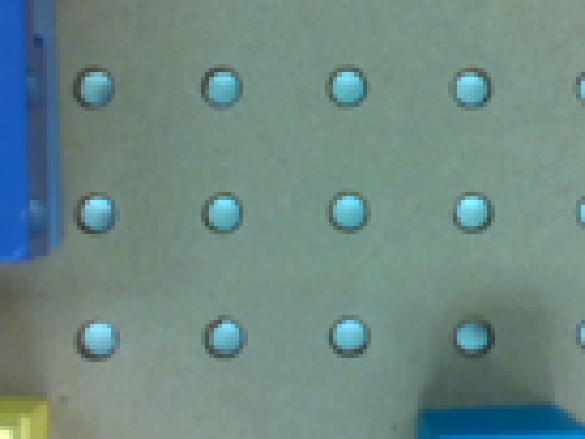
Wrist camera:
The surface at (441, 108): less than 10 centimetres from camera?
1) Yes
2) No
2
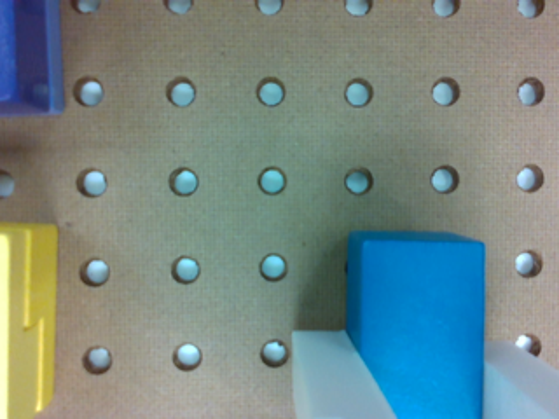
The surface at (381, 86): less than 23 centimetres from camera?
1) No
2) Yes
2
